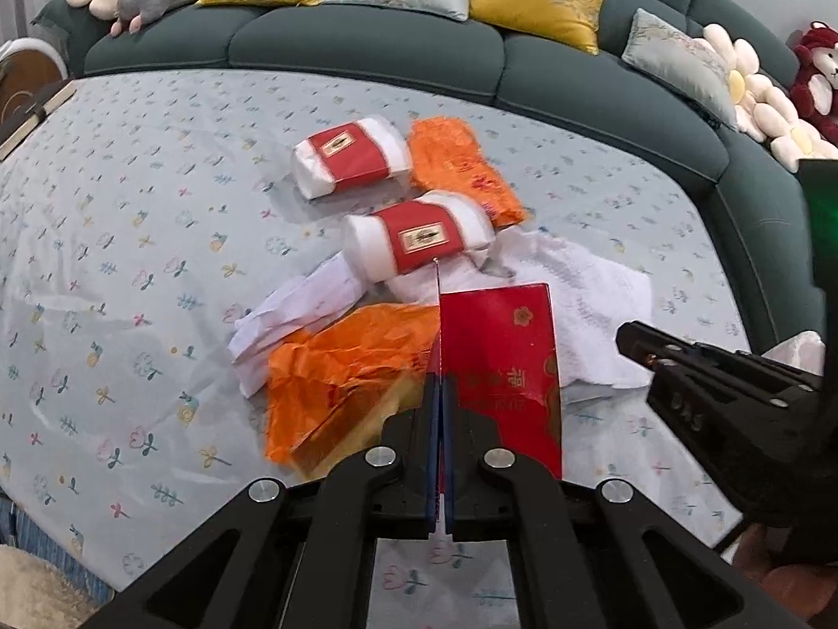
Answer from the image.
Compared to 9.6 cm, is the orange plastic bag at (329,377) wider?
No.
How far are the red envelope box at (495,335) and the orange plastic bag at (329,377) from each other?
10.0 cm.
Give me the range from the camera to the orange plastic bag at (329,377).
19.5 cm.
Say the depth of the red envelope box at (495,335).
14.7 cm.
